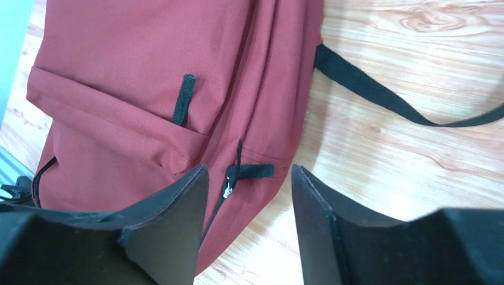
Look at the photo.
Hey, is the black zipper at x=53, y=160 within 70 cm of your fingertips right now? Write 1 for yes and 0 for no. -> 1
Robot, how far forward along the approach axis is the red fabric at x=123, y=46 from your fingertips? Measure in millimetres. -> 143
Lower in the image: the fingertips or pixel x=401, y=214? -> pixel x=401, y=214
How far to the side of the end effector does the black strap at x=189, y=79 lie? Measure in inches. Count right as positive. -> -1.8
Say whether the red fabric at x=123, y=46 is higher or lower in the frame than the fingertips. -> higher
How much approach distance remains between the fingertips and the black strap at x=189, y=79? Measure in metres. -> 0.095
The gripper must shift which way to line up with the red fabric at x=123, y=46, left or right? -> left
